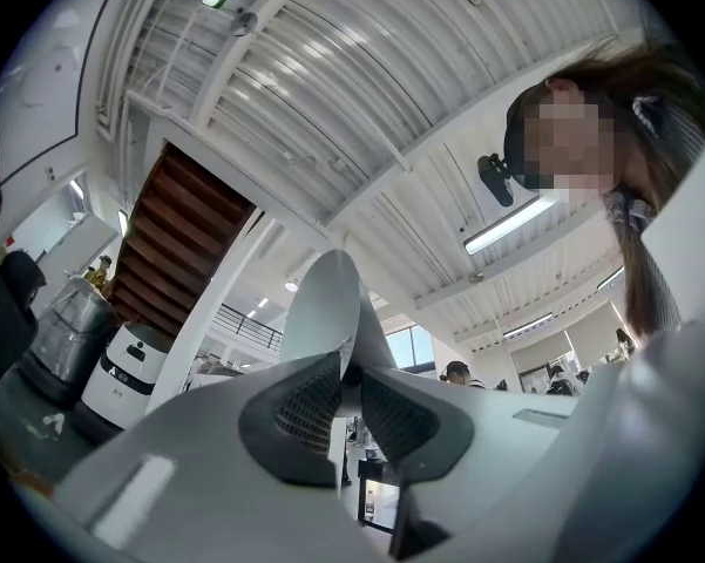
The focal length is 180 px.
<question>Given pixel <263, 296> and pixel <465, 305>, return the one closer to the camera.</question>
<answer>pixel <465, 305></answer>
<question>Given pixel <506, 232> and pixel <218, 265>, return the one closer to the camera.</question>
<answer>pixel <506, 232></answer>
<question>Given pixel <280, 218> and pixel <424, 256>, return the one closer to the camera.</question>
<answer>pixel <280, 218></answer>
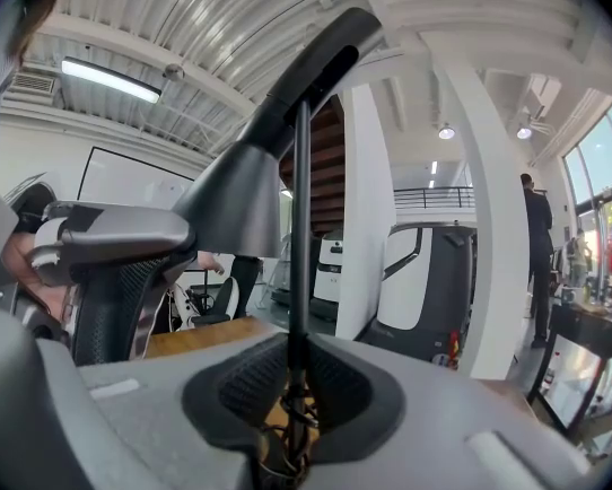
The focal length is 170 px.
<question>Given pixel <385, 173> and pixel <385, 323>, return the one closer to the camera.</question>
<answer>pixel <385, 323></answer>
<question>Given pixel <169, 191> and pixel <242, 173>, return the one closer to the camera.</question>
<answer>pixel <242, 173></answer>
<question>Given pixel <426, 119> and pixel <409, 173>, return the one closer to the camera.</question>
<answer>pixel <426, 119></answer>
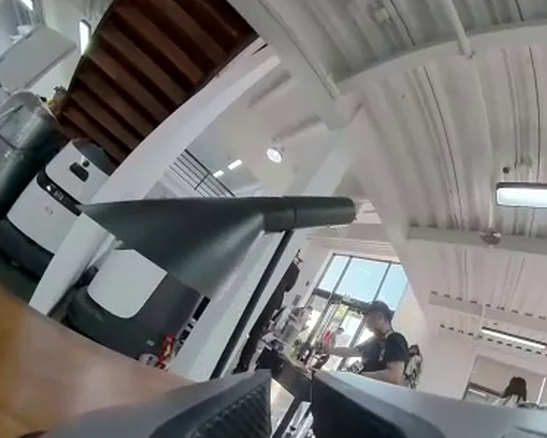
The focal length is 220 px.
<question>Given pixel <136, 166> and pixel <469, 346>, return the one closer to the camera.</question>
<answer>pixel <136, 166></answer>
<question>Given pixel <406, 121> and pixel <124, 187>, return the one closer to the camera.</question>
<answer>pixel <124, 187></answer>
<question>Given pixel <158, 374> and pixel <393, 212>, return the one closer to the camera.</question>
<answer>pixel <158, 374></answer>
